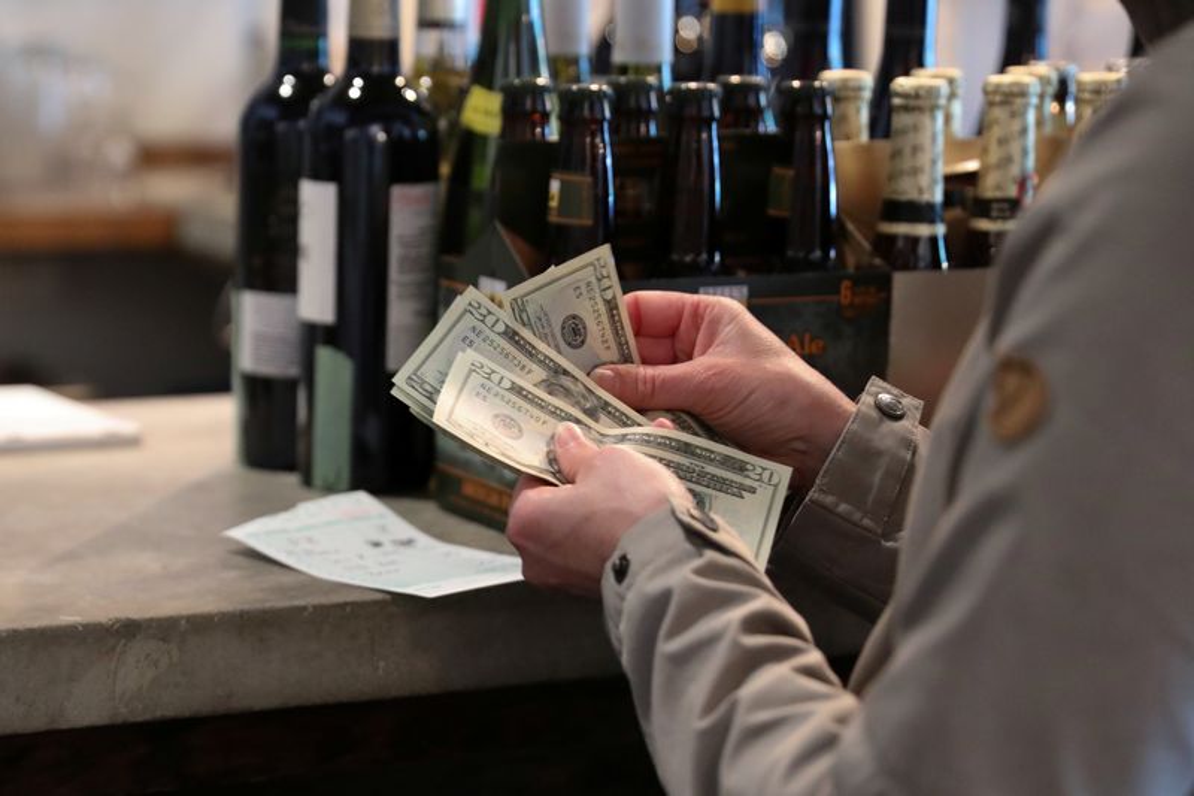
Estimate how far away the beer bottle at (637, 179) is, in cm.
170.6
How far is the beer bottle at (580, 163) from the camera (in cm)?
165.9
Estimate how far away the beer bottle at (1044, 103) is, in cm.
184.3
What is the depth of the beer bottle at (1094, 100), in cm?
181.0
